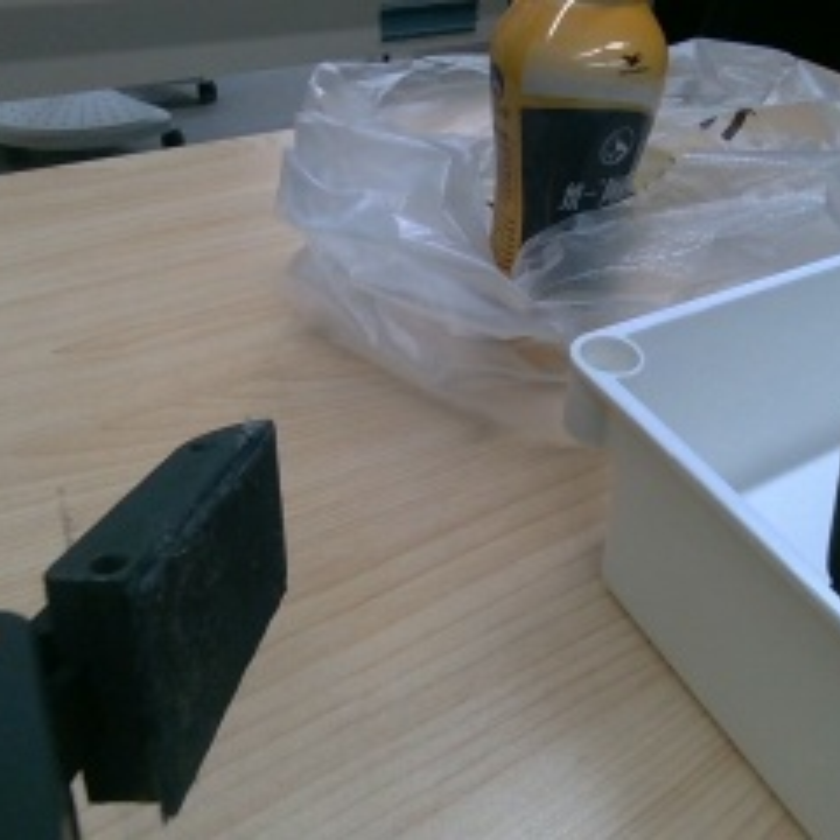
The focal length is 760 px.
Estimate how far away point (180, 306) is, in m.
0.338
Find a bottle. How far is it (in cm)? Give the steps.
Position in the image: (572, 120)
Edges: (495, 136), (649, 136)
Size in the image = 649 − 495 = 154 px
True size ≈ 5.1 cm
Depth = focal length × true size ÷ size in the image = 760 × 5.1 ÷ 154 = 25.2 cm
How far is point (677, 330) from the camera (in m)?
0.212
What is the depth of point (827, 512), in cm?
26.4
